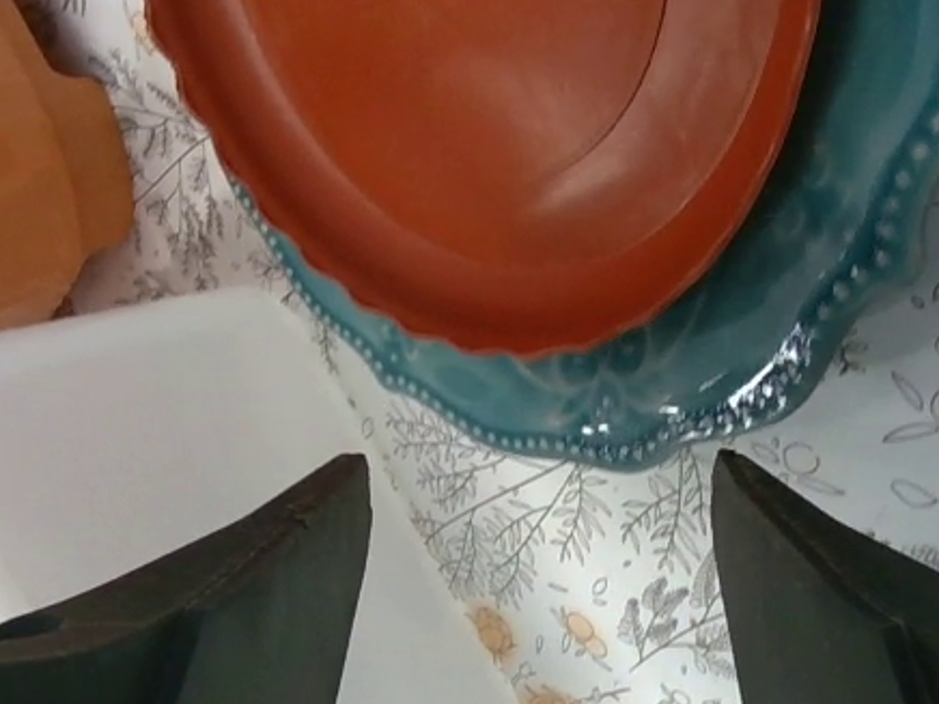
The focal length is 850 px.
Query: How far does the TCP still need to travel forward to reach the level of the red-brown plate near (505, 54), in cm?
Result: 7.9
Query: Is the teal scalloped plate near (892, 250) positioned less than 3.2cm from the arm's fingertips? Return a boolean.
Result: false
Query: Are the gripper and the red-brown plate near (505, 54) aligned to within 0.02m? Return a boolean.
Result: false
